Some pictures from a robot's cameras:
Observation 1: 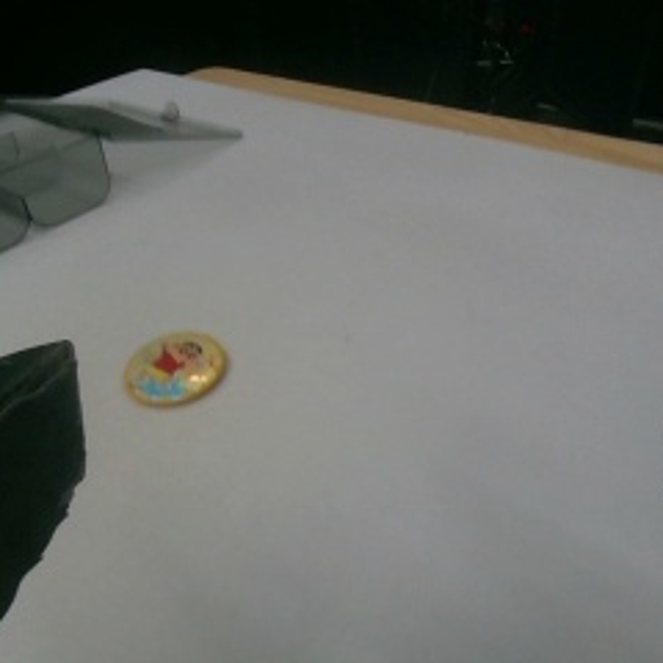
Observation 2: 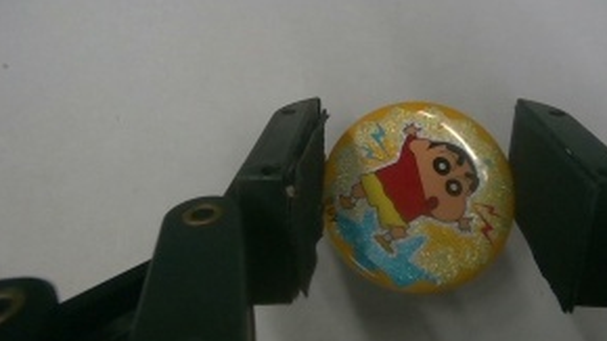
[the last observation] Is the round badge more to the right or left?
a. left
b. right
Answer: b
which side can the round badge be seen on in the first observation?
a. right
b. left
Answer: b
